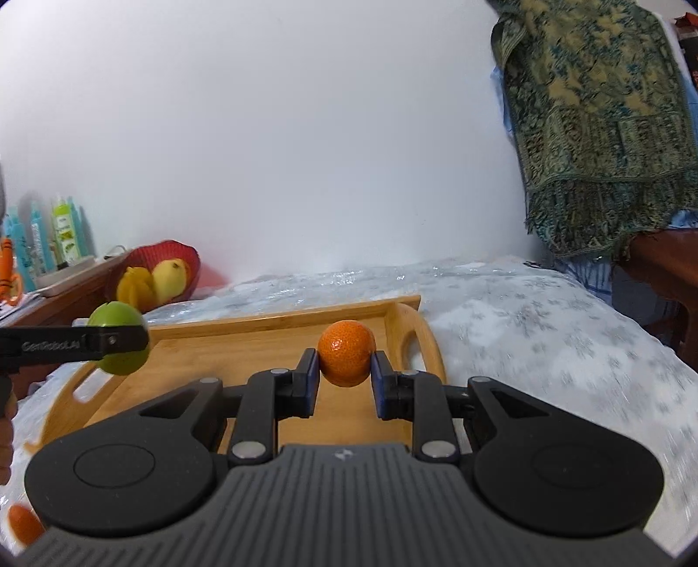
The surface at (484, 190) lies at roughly 632 mm from the camera.
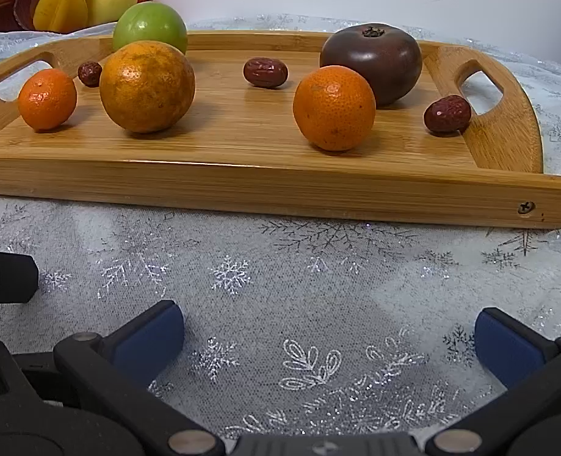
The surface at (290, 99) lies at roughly 290 mm from the camera.
